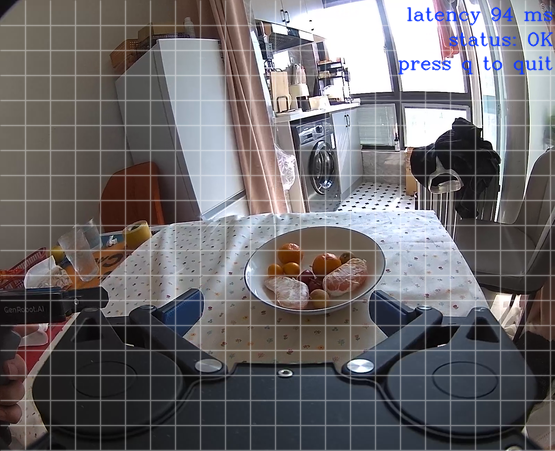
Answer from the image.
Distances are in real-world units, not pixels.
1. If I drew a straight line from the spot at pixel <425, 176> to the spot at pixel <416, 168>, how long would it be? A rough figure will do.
Straight line: 2 inches.
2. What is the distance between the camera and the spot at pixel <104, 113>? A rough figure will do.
Roughly 43 inches from the viewpoint.
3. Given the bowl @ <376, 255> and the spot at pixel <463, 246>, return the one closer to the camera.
Going with the bowl @ <376, 255>.
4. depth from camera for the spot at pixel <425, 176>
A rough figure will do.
Estimated at 43 inches.
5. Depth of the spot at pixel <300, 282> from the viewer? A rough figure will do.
About 14 inches from the camera.
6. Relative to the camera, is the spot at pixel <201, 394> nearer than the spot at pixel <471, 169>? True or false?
True.
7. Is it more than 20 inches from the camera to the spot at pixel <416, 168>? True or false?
True.
